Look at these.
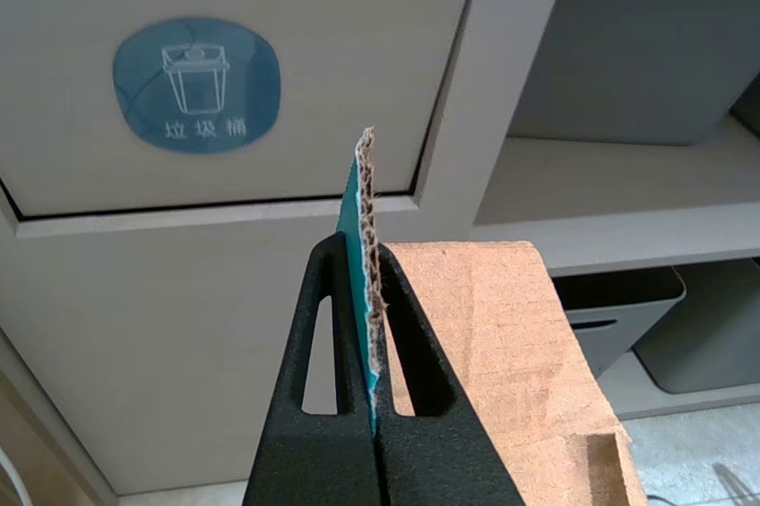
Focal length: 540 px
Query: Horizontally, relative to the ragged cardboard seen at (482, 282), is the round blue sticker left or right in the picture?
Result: left
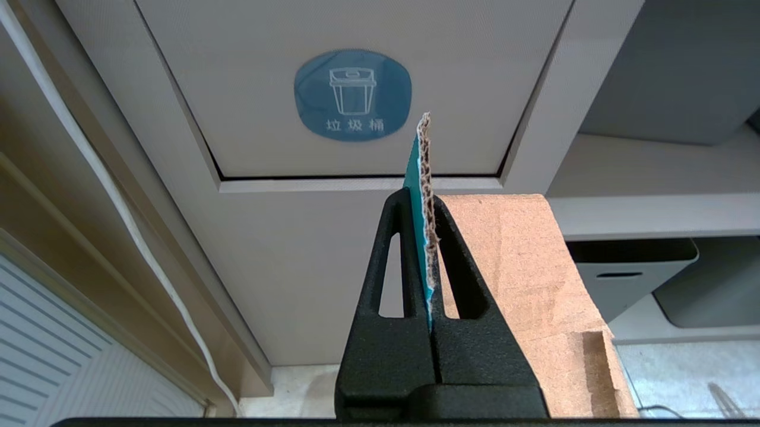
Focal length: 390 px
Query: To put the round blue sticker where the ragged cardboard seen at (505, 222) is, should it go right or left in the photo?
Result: right
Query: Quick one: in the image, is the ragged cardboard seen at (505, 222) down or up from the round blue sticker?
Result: down
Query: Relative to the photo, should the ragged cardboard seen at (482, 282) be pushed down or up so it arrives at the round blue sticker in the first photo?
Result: up
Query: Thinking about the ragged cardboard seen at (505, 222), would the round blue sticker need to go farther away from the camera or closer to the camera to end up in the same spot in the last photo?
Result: closer
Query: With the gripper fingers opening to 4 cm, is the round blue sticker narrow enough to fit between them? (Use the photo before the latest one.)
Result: no
